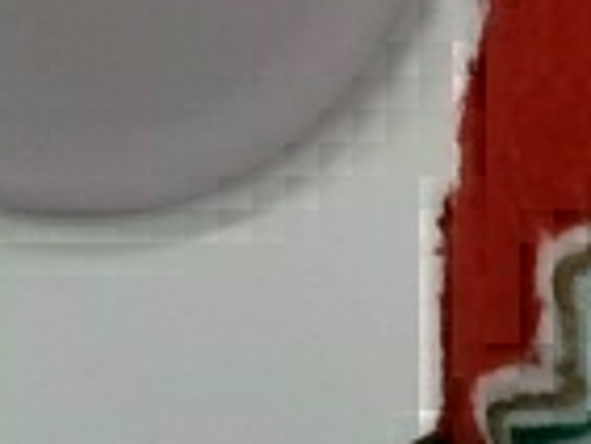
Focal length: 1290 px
Out of the point at 391,291 and the point at 521,165, the one further from the camera is the point at 391,291.
The point at 580,48 sits 136 mm from the camera.
Of the point at 421,353 and the point at 588,69, the more remote from the camera is the point at 421,353.
Relative to the camera, the point at 157,349 sits at a depth of 437 mm.
Judging by eye, the point at 576,18 is 137 mm from the camera.
The segment joining the point at 391,291 and the point at 588,69 has a length of 296 mm.
